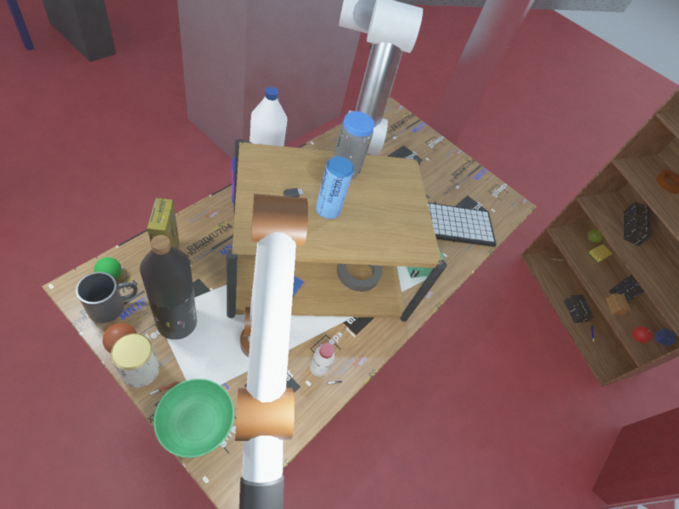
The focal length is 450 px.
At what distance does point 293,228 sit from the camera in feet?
1.783

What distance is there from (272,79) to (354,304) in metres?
1.429

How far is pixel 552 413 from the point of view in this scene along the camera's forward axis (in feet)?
6.538

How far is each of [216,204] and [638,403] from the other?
2.115m

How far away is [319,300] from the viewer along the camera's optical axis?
1105 millimetres

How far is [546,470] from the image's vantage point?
1.845 m

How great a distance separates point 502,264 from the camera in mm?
2424

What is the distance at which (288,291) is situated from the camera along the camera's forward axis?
0.549m

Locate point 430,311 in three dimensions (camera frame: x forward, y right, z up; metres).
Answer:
(1.171, 0.237, -0.149)

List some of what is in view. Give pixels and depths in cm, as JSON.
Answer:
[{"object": "bottle", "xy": [322, 360], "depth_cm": 94.9}, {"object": "mug", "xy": [99, 291], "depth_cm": 100.4}, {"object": "can", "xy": [334, 187], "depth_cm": 86.1}, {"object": "jar", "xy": [355, 139], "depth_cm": 92.4}]

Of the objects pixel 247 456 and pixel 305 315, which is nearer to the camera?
pixel 247 456

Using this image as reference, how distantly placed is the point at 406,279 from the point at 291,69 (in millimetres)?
1422

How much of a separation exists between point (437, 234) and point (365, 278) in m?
0.284

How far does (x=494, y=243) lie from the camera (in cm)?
133.2

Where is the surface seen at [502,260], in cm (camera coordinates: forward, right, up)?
(243.8, 88.2, -3.4)

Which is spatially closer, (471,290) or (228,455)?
(228,455)

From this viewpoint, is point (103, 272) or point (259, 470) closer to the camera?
point (259, 470)

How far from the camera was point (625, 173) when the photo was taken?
1856 mm
